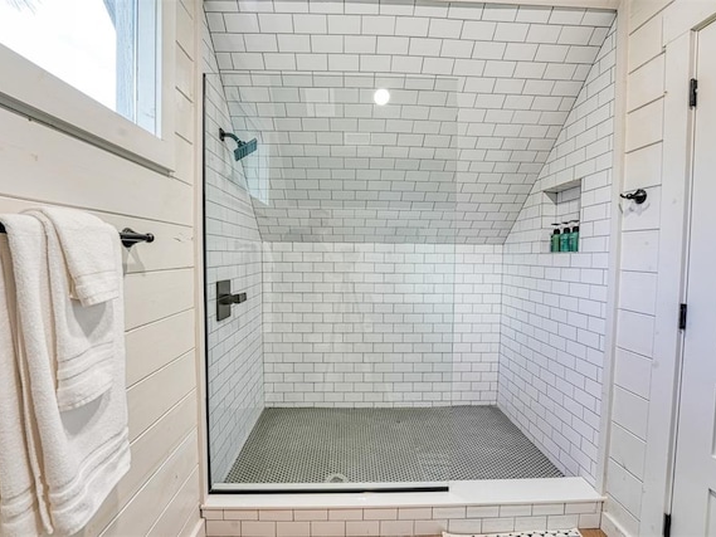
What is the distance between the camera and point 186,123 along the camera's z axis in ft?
4.40

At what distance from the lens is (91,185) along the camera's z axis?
2.67 feet

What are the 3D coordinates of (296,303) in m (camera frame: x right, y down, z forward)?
(-0.48, 0.28, 2.51)

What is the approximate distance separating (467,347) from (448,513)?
131 cm

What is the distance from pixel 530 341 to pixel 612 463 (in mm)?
823

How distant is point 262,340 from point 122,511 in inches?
60.0

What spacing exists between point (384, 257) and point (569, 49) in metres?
1.62

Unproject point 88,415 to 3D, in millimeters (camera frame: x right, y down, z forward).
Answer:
(-577, 316, 687)

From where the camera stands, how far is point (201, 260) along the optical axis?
146 centimetres

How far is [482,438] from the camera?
214 centimetres

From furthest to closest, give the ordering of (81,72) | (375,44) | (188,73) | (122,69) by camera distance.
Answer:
(375,44), (188,73), (122,69), (81,72)

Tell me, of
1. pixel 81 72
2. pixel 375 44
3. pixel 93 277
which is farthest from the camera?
pixel 375 44

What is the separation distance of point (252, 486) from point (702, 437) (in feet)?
6.14

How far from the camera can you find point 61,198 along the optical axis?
0.73m

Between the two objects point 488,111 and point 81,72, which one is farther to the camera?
point 488,111

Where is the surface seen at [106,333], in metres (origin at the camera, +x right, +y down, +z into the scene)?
(-0.57, 0.15, 0.73)

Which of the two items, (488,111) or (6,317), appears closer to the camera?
(6,317)

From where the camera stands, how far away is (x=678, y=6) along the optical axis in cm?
121

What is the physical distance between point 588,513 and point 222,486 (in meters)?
1.79

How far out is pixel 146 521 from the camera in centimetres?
107

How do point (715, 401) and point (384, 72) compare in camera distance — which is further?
point (384, 72)

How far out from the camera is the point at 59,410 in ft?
1.97

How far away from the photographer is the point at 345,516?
1.49m
